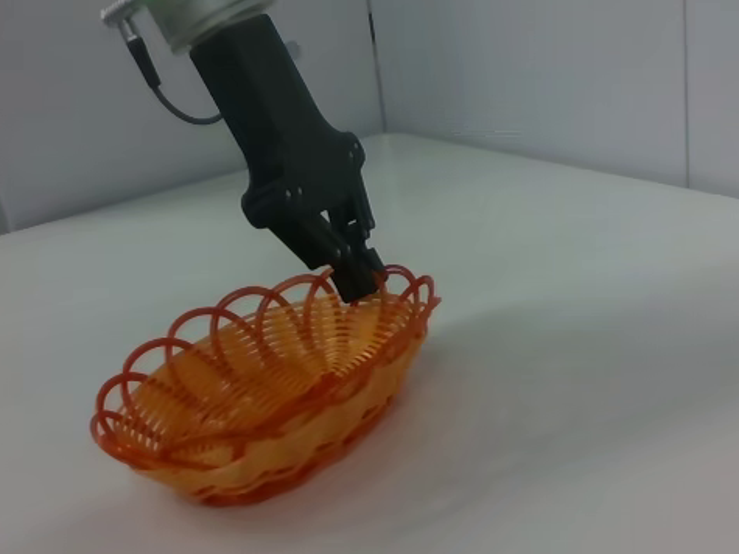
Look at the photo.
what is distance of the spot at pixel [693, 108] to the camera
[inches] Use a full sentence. From where the picture was taken, the spot at pixel [693, 108] is about 25.4 inches away.
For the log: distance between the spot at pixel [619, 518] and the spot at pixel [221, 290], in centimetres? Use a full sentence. The segment joining the spot at pixel [619, 518] and the spot at pixel [221, 290] has a length of 34.1 centimetres.
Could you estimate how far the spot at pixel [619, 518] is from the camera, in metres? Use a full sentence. Measured from the camera, the spot at pixel [619, 518] is 0.333 metres away.
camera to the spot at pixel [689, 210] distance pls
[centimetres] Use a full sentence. Relative to the camera, the spot at pixel [689, 210] sits at a depth of 63.2 centimetres.
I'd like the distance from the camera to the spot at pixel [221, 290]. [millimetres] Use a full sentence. Relative to the camera, the spot at pixel [221, 290] sits at a depth of 611 millimetres.
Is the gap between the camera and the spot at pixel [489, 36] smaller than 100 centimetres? yes
